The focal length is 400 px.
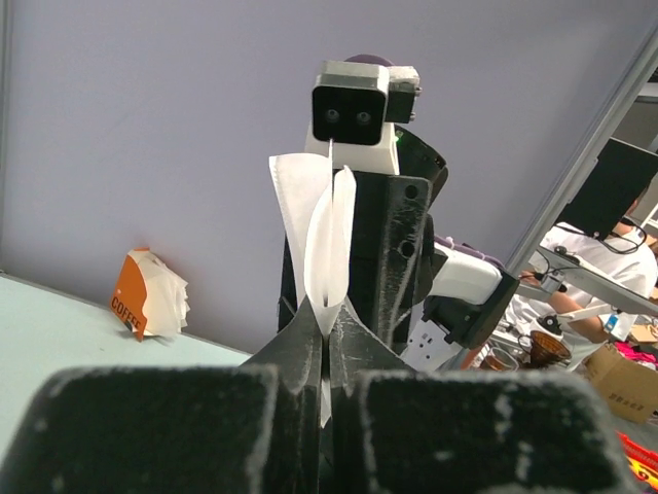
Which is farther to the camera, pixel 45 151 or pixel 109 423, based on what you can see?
pixel 45 151

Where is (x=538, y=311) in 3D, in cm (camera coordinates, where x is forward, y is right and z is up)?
(143.0, 73.7, -22.0)

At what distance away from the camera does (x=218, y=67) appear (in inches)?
27.54

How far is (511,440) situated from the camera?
0.100 ft

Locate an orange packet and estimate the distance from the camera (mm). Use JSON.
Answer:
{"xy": [139, 298], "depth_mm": 794}

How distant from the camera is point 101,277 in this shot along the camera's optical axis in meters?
0.865

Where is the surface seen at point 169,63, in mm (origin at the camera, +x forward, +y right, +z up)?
(698, -286, 326)

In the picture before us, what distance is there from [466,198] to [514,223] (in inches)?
4.71

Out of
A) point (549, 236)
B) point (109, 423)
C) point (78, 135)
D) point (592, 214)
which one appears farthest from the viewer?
point (549, 236)

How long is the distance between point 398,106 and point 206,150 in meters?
0.613

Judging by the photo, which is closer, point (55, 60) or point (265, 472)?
point (265, 472)

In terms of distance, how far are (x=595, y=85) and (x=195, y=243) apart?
815mm

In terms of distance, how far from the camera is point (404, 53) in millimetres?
690

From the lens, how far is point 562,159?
2.506ft

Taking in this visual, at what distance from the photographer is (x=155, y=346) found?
796mm

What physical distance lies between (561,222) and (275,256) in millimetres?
691

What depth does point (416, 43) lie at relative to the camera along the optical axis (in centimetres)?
68.4

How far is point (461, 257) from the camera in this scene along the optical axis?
1.500 feet
